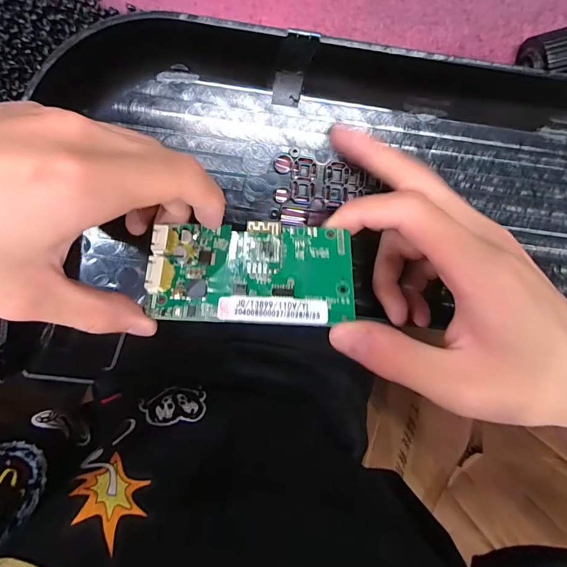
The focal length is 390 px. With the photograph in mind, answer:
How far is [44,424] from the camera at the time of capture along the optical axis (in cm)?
30.0

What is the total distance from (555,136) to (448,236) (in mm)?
127

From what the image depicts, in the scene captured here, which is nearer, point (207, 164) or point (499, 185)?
point (207, 164)

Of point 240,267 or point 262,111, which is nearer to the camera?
point 240,267

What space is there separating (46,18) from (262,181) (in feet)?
0.461

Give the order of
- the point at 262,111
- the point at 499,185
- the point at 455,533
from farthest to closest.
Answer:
the point at 455,533, the point at 499,185, the point at 262,111

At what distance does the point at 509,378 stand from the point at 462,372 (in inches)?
0.69

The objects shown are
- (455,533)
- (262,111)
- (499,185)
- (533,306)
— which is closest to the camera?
(533,306)

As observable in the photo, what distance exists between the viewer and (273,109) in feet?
0.691

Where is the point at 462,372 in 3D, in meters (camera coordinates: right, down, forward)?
(0.072, 0.035, 0.173)

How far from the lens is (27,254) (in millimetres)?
127

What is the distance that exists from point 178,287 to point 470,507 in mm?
549

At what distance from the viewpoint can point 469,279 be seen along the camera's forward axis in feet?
0.542

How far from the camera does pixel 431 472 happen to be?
682 millimetres

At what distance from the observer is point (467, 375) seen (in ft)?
0.565

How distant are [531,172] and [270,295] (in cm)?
17.7

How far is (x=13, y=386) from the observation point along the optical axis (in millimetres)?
307

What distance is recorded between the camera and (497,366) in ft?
0.557

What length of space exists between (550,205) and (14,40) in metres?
0.314

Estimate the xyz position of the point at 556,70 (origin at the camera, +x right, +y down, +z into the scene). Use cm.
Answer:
(14.4, -11.4, 20.7)

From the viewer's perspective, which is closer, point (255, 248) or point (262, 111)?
point (255, 248)

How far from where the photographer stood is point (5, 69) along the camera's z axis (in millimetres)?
182

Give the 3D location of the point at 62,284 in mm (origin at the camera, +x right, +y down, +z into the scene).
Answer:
(-85, 0, 147)
